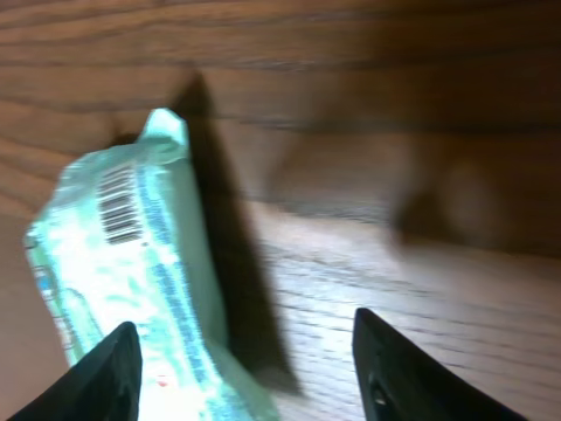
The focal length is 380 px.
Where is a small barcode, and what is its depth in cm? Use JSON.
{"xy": [116, 191], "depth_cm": 11.0}
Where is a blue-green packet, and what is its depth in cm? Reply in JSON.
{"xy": [118, 247], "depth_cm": 11.1}
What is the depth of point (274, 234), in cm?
12.5
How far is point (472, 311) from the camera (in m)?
0.104
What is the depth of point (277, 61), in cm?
10.6
